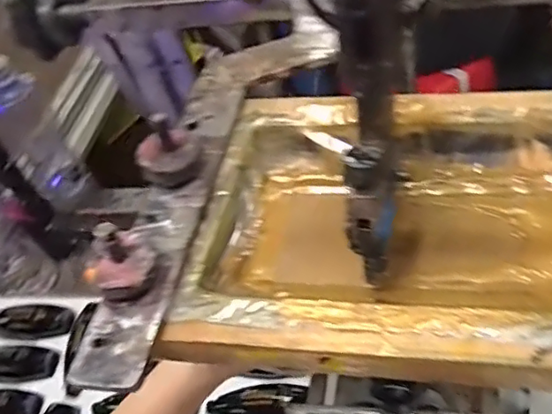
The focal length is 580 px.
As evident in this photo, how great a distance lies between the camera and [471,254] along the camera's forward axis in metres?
0.271

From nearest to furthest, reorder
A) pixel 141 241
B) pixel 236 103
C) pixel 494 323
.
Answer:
pixel 494 323 → pixel 141 241 → pixel 236 103

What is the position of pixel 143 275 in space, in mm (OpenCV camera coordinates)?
(-56, 30, 255)

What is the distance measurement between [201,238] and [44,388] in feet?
1.337

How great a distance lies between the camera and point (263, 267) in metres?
0.294

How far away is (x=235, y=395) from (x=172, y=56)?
0.983 ft

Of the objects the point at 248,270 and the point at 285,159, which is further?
the point at 285,159

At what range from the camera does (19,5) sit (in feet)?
1.384

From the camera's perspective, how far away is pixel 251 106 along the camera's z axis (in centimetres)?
35.0

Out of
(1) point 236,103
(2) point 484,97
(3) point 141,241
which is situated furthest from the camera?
(1) point 236,103

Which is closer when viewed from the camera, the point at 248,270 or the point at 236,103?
the point at 248,270

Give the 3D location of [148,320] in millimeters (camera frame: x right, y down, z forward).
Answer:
(-54, 50, 253)

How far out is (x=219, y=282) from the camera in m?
0.285

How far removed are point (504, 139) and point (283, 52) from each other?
14.3cm

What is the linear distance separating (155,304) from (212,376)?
0.113 meters

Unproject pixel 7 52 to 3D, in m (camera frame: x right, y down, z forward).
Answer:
(-0.274, -0.155, 0.664)

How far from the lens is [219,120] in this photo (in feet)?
1.112

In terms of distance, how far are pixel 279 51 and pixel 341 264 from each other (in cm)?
14.8

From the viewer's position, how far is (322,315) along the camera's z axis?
24.0 cm

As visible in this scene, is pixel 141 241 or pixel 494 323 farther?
pixel 141 241

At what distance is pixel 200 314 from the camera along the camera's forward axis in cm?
25.8

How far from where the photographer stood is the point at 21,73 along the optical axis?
682 mm

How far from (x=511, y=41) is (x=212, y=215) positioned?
87.3 centimetres
